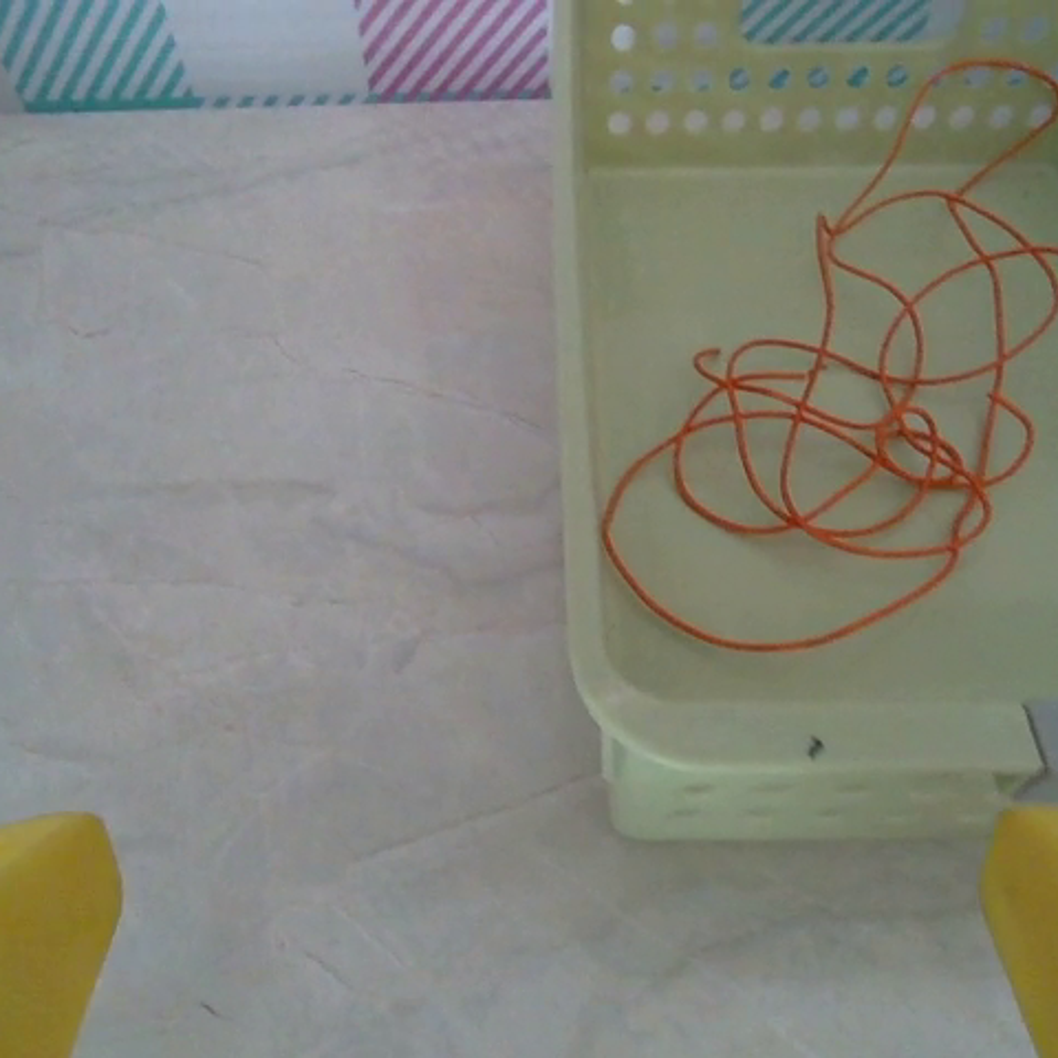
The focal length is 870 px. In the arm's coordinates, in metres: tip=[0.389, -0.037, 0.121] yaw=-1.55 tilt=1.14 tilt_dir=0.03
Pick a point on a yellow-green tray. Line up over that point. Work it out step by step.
Yellow-green tray: pixel (796, 772)
Spot straight below the gripper: (547, 1030)
Gap right in the picture: about 0.034 m
Gap up in the picture: about 0.019 m
Picture right, in the arm's axes = (cos(yaw), sin(yaw)) = (cos(-1.55), sin(-1.55)) = (0.021, -1.000)
Picture up, in the arm's axes = (-sin(yaw), cos(yaw)) = (1.000, 0.021)
Move = gap right * picture right + gap up * picture up = 0.034 * (0.021, -1.000) + 0.019 * (1.000, 0.021) = (0.020, -0.034) m
New position = tip + move = (0.389, -0.037) + (0.020, -0.034) = (0.409, -0.071) m
Distance to move = sqrt(0.020^2 + (-0.034)^2) = 0.039 m
Lined up already (within 0.02 m)? 0.039 >= 0.02, so no
